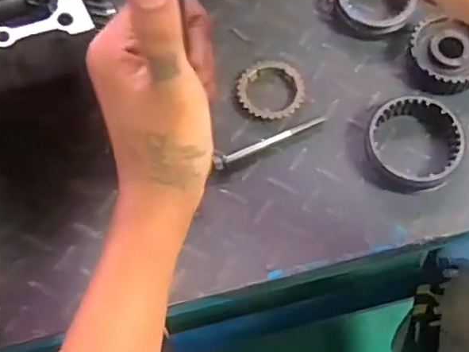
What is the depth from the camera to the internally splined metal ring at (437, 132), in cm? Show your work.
Edges: (364, 143), (465, 143)
Physical size parallel to the image plane: about 8.4 cm
Size in the image = 465 - 364 = 101 px
Focal length: about 590 px
Distance from the camera = focal length * physical size / size in the image = 590 * 8.4 / 101 = 49.1 cm
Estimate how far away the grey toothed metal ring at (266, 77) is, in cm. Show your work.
Edges: (233, 92), (305, 92)
Physical size parallel to the image plane: about 6.2 cm
Size in the image = 305 - 233 = 72 px
Distance from the camera = focal length * physical size / size in the image = 590 * 6.2 / 72 = 50.8 cm
